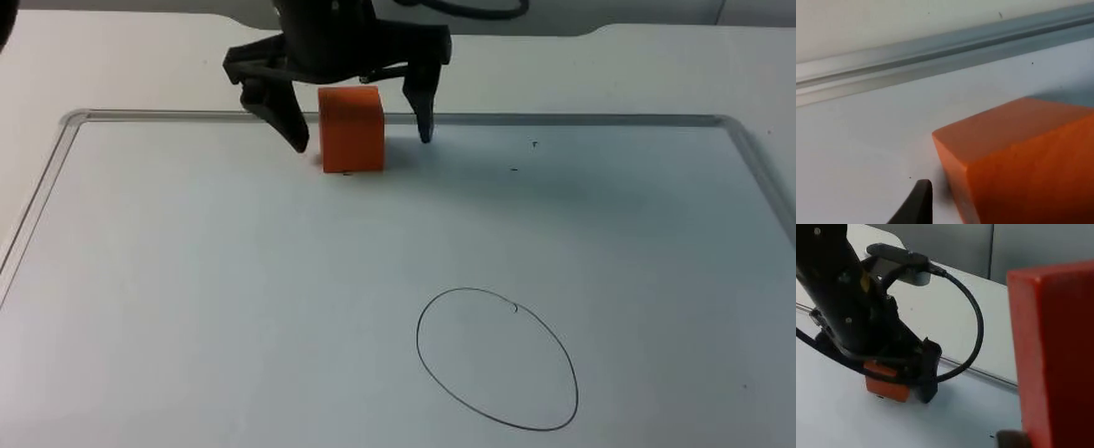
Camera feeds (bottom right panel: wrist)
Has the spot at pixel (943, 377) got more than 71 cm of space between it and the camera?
nope
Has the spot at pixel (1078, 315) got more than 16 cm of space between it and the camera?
nope
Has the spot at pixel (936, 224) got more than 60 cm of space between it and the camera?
yep
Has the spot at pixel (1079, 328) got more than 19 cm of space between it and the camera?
nope
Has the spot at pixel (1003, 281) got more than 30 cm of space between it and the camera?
yep
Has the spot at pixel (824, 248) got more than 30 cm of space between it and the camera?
yep
